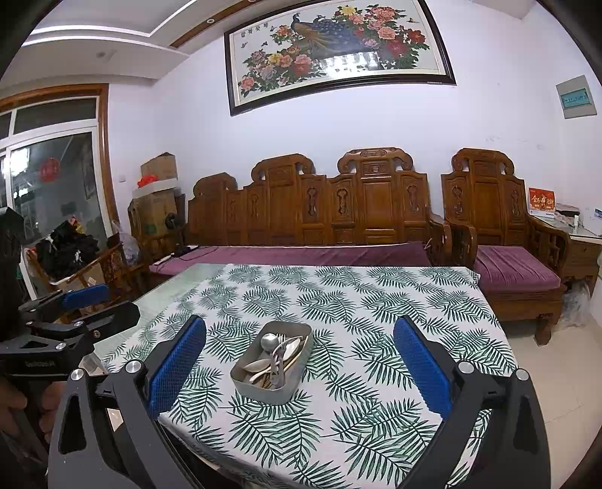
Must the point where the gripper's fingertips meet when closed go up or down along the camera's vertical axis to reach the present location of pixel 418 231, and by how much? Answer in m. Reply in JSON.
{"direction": "up", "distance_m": 0.181}

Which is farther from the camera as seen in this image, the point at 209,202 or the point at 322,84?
the point at 209,202

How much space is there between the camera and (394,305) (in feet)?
2.10

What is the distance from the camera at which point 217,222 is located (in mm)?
1995

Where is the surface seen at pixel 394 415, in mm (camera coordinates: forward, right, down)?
(313, 167, 288)

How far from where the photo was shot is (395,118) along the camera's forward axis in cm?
129.3

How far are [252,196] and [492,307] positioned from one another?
1795 millimetres

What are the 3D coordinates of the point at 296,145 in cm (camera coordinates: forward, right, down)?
(161.7, -2.4, -81.6)

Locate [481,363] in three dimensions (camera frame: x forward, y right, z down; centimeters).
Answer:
(35.1, 40.1, 24.1)

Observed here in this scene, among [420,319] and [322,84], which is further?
[322,84]

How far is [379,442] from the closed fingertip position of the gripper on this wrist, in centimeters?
33.1

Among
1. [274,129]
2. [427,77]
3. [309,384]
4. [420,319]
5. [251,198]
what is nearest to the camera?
[309,384]

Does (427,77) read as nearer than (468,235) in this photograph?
No

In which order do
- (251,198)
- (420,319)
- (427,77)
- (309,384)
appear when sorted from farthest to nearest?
(251,198)
(427,77)
(420,319)
(309,384)

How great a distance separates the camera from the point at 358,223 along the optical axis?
1.53 m

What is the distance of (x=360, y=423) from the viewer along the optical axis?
1.031ft

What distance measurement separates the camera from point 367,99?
1316 millimetres

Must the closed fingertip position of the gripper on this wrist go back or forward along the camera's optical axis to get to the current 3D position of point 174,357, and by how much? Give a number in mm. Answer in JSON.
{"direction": "back", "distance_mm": 50}

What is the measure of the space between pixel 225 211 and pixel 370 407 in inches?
74.93

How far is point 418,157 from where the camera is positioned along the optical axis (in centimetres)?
132.4

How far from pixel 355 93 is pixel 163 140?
208.3cm

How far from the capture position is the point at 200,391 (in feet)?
1.35

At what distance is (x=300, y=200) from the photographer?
65.93 inches

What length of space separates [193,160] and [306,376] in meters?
2.25

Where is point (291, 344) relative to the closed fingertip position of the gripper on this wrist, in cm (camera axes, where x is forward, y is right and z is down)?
(39.5, -2.2, 18.0)

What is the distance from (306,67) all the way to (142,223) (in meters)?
2.02

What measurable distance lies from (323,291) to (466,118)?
1.53 metres
